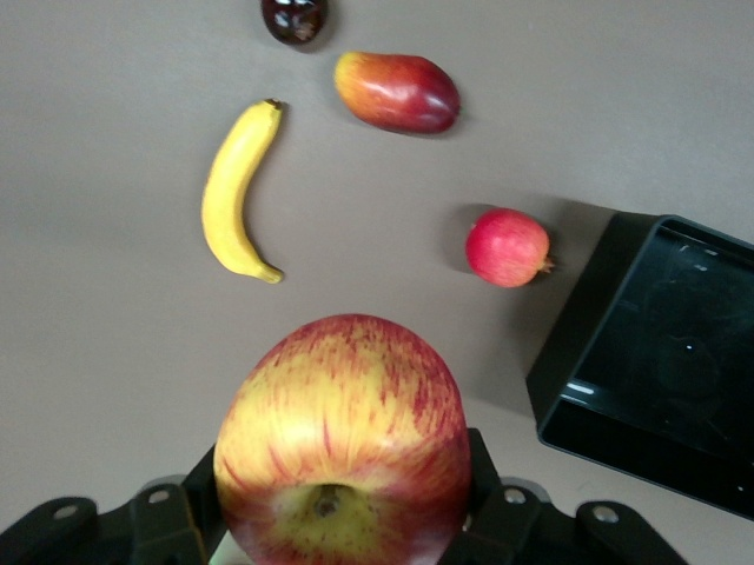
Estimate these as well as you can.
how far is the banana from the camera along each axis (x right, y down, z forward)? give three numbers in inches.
(-5.2, -5.7, 17.7)
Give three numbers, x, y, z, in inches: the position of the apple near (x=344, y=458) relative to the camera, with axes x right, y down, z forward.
(-0.3, 1.6, 4.1)
